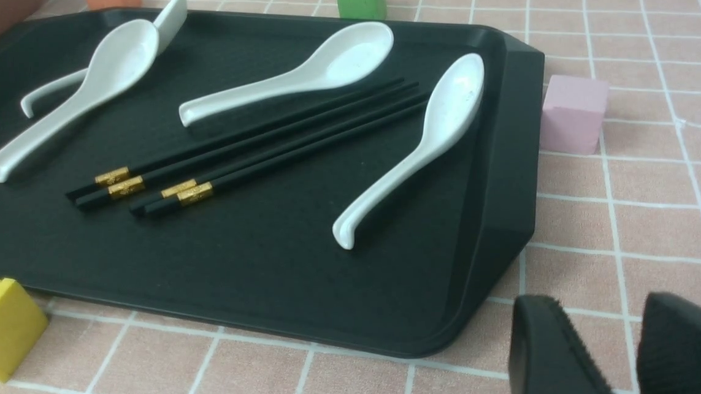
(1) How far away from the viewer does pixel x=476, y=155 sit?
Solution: about 0.348 metres
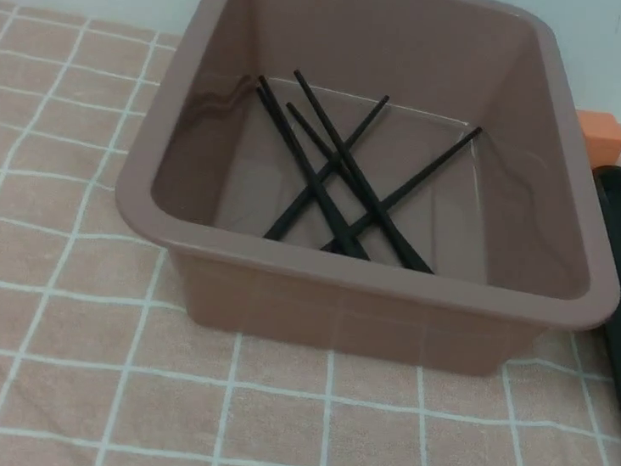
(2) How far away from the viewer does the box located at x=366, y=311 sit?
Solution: about 0.348 metres
